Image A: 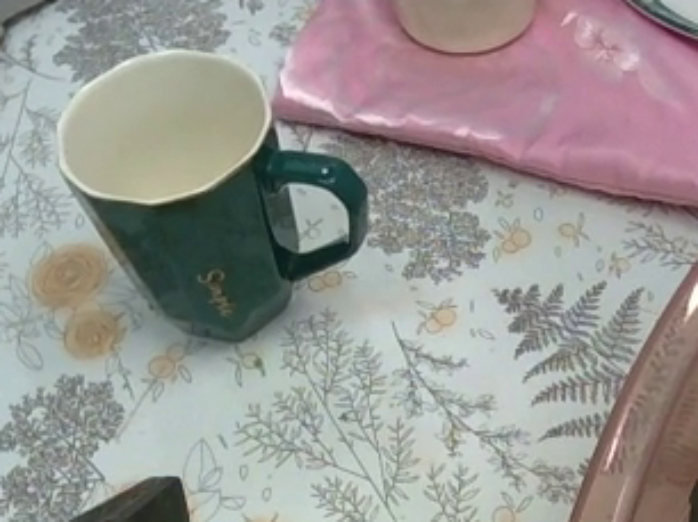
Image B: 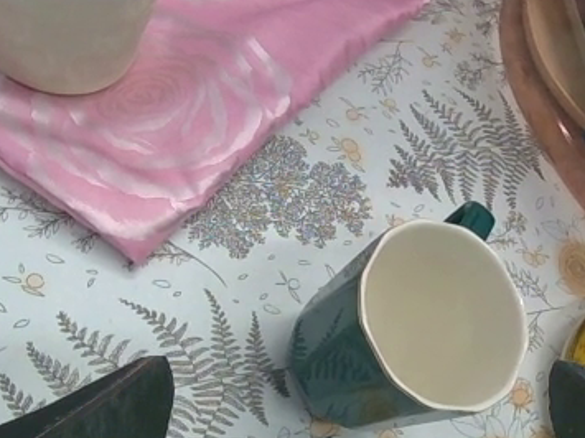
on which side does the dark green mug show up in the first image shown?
left
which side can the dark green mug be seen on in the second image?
right
